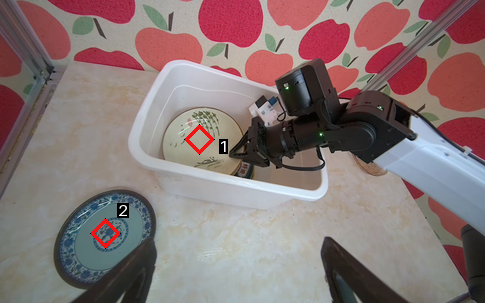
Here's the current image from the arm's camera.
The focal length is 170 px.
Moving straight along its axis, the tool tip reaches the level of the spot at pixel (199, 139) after 312 millimetres.
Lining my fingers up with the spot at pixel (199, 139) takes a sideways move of 89 millimetres left.
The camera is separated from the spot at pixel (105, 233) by 317 millimetres.
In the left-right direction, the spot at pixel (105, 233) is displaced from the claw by 247 millimetres left.
